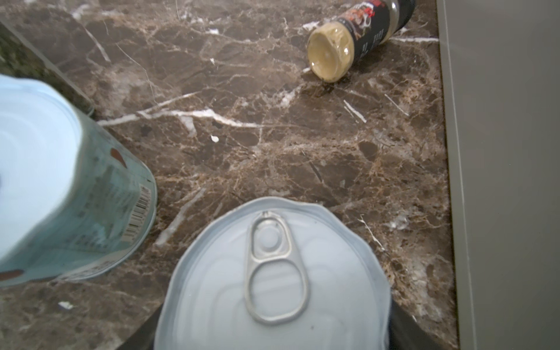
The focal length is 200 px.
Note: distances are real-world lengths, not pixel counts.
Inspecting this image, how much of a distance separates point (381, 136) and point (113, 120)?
0.683 ft

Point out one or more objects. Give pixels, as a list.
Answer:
- tin (272, 272)

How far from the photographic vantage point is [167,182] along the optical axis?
13.3 centimetres

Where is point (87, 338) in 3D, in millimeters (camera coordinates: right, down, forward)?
(-100, 80, 102)

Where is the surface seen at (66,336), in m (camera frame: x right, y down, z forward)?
(-0.110, 0.078, 0.102)

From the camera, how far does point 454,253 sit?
13.7cm

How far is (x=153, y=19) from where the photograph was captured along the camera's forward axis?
0.180 meters

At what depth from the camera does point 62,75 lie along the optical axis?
12.0 centimetres

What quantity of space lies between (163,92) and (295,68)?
0.113m

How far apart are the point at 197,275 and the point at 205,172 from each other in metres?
0.084

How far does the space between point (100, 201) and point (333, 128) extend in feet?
0.498

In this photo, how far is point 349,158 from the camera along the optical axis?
0.154 meters

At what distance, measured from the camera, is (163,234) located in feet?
0.401

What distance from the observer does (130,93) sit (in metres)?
0.152

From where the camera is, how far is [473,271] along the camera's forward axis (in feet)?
0.402

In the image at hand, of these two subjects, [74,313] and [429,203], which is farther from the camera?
[429,203]

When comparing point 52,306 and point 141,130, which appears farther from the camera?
point 141,130
